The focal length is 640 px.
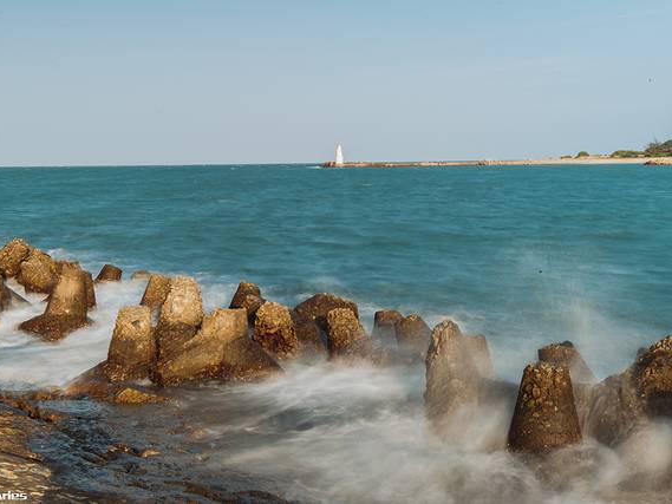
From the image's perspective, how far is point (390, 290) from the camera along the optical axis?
65.9ft

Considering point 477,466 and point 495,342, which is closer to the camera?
point 477,466

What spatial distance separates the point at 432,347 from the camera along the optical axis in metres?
9.04

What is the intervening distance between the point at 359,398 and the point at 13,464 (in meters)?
5.07

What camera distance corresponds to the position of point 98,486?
6.20 meters

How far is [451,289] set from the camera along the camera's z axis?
20.4 meters

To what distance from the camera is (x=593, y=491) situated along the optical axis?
276 inches

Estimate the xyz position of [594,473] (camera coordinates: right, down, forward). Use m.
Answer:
(2.93, 2.52, 7.29)

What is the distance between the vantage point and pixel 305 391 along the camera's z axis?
1008cm

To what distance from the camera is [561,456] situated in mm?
7503

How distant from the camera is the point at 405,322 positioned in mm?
11636

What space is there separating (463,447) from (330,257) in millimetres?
18523

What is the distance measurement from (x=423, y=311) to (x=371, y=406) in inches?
326

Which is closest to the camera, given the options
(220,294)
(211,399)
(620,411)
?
(620,411)

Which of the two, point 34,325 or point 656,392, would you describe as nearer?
point 656,392

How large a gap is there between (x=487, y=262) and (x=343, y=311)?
1522cm

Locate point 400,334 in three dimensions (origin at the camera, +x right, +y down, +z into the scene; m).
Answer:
(1.17, 1.49, 11.60)

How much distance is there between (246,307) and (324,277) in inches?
371

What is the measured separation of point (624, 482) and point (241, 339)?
5.91m

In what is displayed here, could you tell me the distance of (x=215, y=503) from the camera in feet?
20.3

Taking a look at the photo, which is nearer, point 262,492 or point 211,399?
point 262,492

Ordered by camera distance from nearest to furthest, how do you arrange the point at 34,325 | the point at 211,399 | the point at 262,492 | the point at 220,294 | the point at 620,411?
1. the point at 262,492
2. the point at 620,411
3. the point at 211,399
4. the point at 34,325
5. the point at 220,294

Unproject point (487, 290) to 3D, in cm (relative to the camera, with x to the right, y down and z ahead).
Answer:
(476, 123, 2023)
